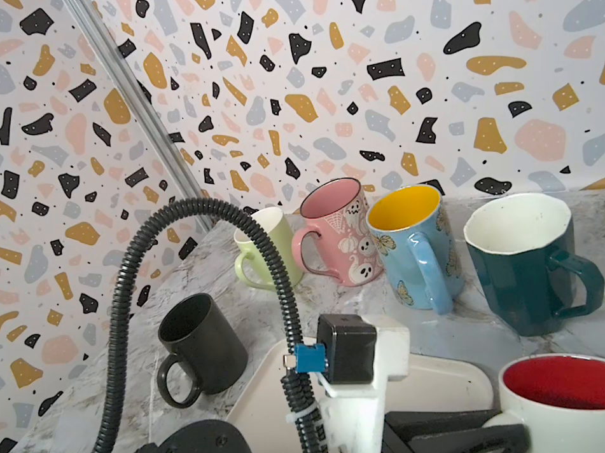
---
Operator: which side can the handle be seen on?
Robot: right
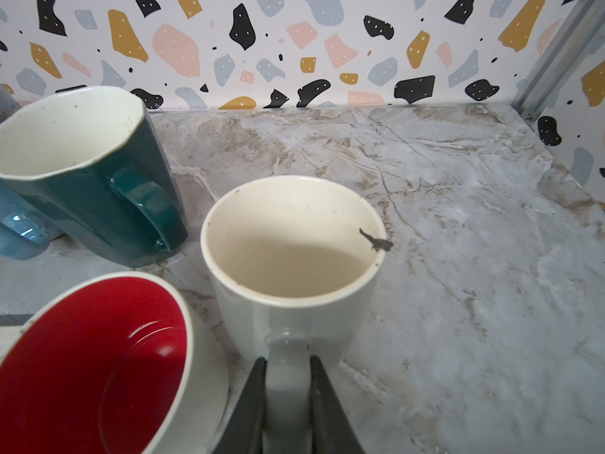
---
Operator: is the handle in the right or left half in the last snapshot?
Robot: left
